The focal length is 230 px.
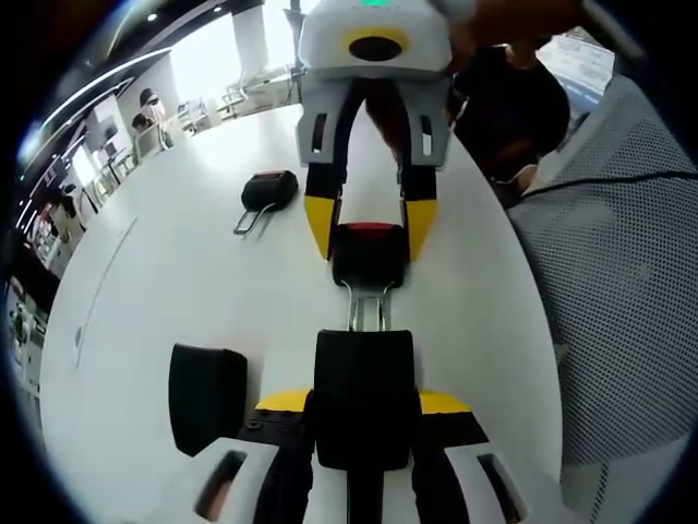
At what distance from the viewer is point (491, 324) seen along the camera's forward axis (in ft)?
0.487

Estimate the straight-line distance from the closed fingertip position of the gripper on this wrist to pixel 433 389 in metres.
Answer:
0.044

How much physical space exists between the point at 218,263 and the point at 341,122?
0.527ft

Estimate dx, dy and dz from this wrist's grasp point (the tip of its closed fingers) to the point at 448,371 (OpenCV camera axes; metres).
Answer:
(0.052, 0.000, 0.018)

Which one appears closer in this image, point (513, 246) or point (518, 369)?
point (518, 369)

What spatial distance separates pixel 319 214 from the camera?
0.504ft

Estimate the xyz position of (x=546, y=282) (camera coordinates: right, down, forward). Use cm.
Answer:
(17.0, 0.2, 16.4)

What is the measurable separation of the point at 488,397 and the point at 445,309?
7.0cm

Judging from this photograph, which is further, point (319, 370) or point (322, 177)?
point (322, 177)

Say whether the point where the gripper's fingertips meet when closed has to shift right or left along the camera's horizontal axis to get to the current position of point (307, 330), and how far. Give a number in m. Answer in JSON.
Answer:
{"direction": "left", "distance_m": 0.041}

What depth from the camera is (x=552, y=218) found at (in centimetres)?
16.1

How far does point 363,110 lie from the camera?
39.3 centimetres

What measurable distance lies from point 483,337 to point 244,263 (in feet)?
0.656

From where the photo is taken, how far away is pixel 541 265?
0.172 m

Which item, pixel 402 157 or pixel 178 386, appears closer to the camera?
pixel 178 386

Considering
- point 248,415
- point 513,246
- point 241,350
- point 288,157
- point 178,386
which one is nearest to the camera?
point 178,386

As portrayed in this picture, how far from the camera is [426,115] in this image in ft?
0.384

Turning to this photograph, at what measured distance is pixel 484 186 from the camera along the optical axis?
0.784ft

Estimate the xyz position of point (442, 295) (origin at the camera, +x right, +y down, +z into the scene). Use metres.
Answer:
(0.059, 0.011, 0.163)

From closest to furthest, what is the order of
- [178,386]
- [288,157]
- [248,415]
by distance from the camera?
[178,386] → [248,415] → [288,157]

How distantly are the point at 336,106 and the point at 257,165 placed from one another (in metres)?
0.215

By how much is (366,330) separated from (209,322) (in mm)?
125

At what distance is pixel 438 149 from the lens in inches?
5.08

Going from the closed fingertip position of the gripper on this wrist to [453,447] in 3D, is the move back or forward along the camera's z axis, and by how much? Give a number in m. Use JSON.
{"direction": "back", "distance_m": 0.058}

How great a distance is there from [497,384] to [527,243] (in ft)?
0.476

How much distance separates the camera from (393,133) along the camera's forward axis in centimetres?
15.0

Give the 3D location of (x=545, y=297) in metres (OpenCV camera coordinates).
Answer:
(0.168, 0.016, 0.163)
